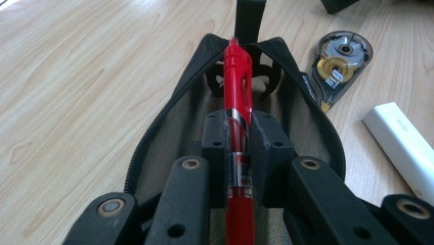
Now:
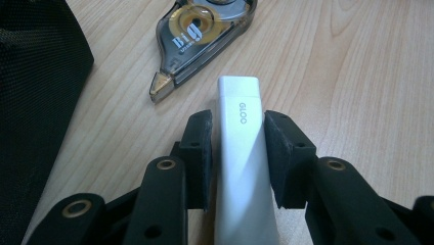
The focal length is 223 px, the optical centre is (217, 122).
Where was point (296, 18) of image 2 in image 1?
[395, 59]
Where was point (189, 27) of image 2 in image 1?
[333, 72]
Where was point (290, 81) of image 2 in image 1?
[401, 104]
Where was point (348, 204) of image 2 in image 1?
on the gripper
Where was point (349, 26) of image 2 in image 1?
out of view
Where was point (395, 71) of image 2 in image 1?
out of view
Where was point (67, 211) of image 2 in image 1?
on the gripper
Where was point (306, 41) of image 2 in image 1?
[407, 76]
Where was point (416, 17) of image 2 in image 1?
out of view
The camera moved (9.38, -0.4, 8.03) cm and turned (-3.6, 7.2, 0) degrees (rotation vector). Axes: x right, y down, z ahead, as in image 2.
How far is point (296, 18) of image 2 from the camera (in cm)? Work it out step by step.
Same point in image 1: (395, 59)
Lens distortion: small
Without the rotation = (395, 59) rotated by (3.6, -7.2, 0) degrees = (356, 50)
Shift in x = 356 - 296 = 60 px
Pixels from centre = 356 - 217 = 139 px
Depth = (focal length * move right - pixels from centre * move ahead) / shift = (223 * 9.38 - 139 * 8.03) / 60 = (2091.74 - 1116.17) / 60 = 975.57 / 60 = 16.3 cm
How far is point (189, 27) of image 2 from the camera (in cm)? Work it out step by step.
Same point in image 1: (333, 72)
Lens distortion: small
Without the rotation = (333, 72) rotated by (3.6, -7.2, 0) degrees = (301, 60)
Shift in x = 301 - 189 = 112 px
Pixels from centre = 301 - 217 = 84 px
Depth = (focal length * move right - pixels from centre * move ahead) / shift = (223 * 9.38 - 84 * 8.03) / 112 = (2091.74 - 674.52) / 112 = 1417.22 / 112 = 12.7 cm
